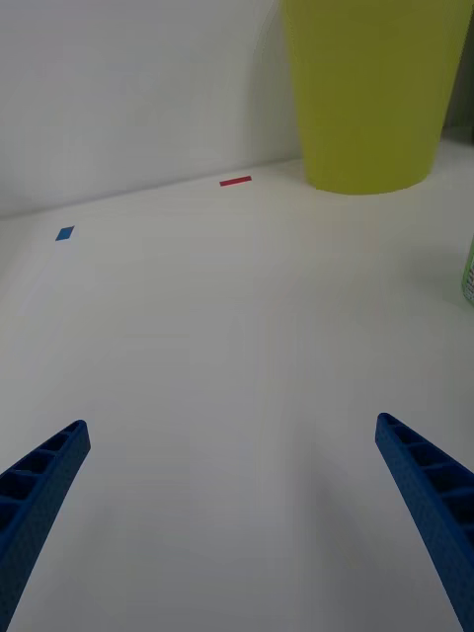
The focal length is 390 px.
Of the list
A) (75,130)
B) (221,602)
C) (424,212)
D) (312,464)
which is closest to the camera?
(221,602)

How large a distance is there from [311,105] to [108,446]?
0.397 m

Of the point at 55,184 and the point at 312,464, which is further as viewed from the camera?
the point at 55,184

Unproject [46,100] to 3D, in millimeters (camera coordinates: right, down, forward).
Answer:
(-248, -287, 505)

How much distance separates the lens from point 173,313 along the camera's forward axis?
13.36 inches

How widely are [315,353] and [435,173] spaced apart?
1.128 ft

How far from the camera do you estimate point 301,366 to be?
0.265m

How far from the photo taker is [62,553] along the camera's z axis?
194mm

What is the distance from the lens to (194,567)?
0.179 metres

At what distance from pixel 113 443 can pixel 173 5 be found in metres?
0.502

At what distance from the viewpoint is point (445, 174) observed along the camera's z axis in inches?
18.42

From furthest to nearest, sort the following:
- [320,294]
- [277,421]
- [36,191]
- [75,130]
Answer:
[36,191]
[75,130]
[320,294]
[277,421]

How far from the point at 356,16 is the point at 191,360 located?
33.3 centimetres

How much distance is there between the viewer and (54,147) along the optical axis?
545 millimetres

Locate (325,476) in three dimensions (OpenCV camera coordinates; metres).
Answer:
(0.047, 0.083, 0.202)

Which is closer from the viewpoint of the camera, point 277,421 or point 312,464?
point 312,464

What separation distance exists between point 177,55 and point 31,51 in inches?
6.98

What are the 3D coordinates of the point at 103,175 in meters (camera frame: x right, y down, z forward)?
(-0.198, -0.213, 0.577)

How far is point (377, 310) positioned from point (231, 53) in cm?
40.7

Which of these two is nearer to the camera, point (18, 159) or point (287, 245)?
point (287, 245)

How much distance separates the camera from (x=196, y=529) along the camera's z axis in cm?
19.2

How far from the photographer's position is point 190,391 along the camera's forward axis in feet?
0.865

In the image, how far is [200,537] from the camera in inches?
7.42
